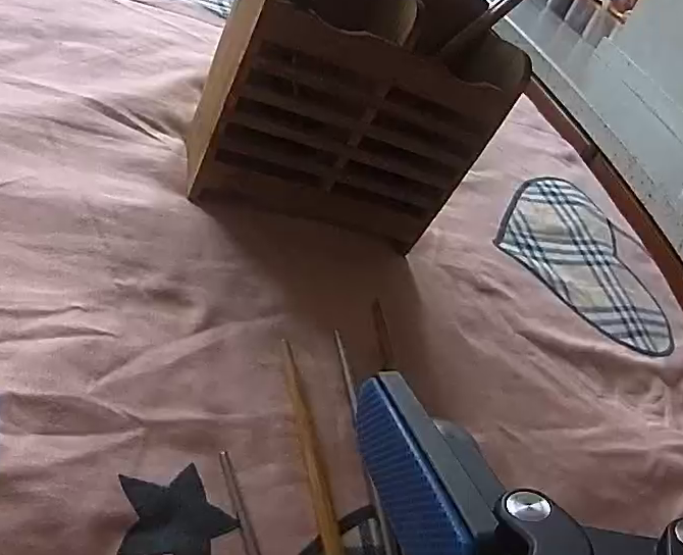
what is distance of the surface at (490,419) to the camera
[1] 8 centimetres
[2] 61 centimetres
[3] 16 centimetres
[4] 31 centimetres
4
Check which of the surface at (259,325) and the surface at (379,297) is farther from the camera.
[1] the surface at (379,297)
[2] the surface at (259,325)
1
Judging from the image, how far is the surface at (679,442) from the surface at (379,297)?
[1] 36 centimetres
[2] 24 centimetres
2
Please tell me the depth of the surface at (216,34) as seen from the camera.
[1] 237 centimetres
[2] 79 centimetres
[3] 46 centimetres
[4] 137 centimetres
3
